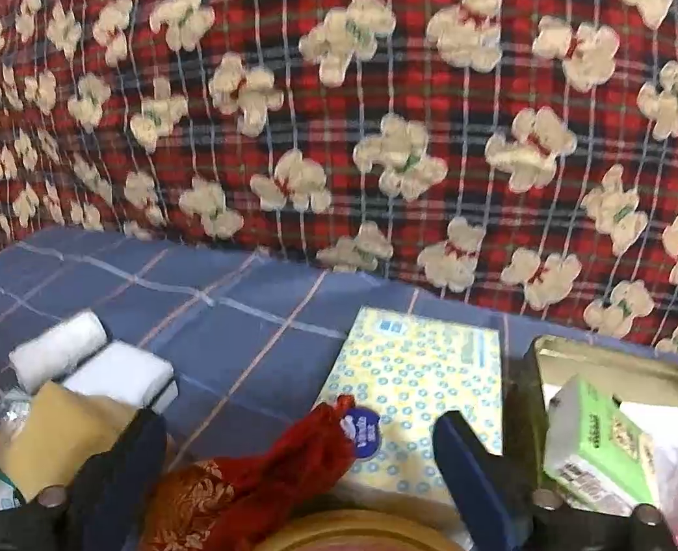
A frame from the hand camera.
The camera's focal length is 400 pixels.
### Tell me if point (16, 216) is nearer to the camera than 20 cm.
No.

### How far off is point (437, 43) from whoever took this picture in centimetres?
26.1

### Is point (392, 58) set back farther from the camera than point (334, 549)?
Yes.

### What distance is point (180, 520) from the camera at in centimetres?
12.0

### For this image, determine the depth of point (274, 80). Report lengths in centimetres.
30.6

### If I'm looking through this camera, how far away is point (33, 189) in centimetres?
50.9

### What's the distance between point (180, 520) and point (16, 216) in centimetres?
69.3

